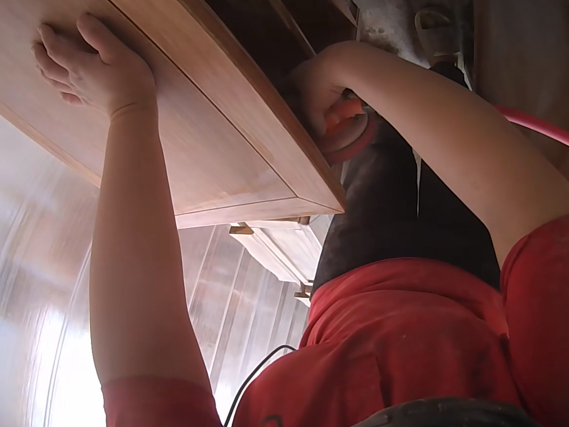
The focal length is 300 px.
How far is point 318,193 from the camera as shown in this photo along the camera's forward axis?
356 millimetres

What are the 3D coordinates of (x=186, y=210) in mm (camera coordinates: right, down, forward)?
(-162, -7, 479)

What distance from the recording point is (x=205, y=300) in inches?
40.02

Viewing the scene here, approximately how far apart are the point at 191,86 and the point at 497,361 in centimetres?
32.3

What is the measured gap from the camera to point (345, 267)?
0.495m

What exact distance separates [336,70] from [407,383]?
256 mm

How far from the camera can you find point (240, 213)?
445 mm

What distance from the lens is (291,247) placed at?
2.812 ft

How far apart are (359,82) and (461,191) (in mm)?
122

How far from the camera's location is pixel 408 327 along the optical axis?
199 mm

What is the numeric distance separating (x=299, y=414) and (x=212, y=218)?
0.367 meters

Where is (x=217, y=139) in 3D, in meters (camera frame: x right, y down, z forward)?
(-0.070, -0.079, 0.308)

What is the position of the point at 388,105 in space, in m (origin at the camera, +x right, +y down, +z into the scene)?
(0.083, -0.089, 0.223)

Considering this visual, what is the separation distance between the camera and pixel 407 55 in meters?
0.757

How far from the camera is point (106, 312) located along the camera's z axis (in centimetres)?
17.8

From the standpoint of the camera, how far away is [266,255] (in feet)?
3.008
